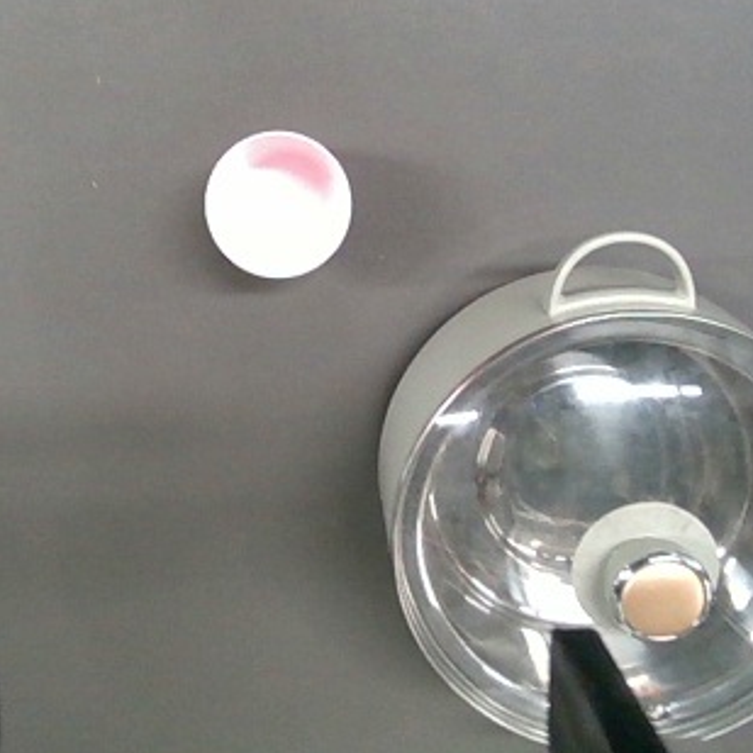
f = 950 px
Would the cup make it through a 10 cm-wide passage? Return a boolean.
True
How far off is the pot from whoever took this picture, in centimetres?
Approx. 43.4 cm
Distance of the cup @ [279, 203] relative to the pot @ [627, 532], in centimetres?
Approx. 25.5 cm
